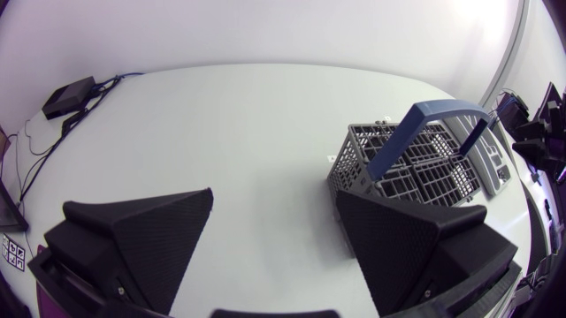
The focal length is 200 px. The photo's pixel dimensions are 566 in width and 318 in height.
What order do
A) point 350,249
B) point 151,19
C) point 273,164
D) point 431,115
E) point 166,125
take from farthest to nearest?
point 151,19
point 166,125
point 273,164
point 350,249
point 431,115

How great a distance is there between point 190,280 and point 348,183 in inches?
9.50

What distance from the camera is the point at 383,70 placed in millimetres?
667

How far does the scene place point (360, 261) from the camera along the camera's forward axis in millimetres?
76

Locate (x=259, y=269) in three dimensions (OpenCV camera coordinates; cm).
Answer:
(-1.9, 16.1, 22.0)

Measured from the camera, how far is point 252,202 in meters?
0.285

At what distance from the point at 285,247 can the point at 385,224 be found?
0.213 m

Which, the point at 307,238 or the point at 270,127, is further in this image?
the point at 270,127

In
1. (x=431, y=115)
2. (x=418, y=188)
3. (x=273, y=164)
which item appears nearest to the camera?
(x=431, y=115)

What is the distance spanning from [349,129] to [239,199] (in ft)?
0.601

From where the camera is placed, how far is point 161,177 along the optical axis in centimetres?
29.3

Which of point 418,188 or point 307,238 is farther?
point 307,238

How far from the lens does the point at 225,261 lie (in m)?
0.222

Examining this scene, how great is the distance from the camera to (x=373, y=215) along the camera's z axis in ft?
0.229

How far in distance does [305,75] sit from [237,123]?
0.276 m

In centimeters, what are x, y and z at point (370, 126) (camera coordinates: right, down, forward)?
(12.5, -2.3, 24.2)

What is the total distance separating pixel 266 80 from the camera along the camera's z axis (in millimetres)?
510

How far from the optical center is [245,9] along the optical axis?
453 mm

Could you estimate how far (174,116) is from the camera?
395 millimetres

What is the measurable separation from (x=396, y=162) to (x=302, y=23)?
19.26 inches

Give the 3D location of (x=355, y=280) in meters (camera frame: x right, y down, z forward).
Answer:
(0.110, 0.186, 0.211)

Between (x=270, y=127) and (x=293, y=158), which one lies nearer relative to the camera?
(x=293, y=158)

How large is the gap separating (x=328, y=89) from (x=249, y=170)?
1.072ft
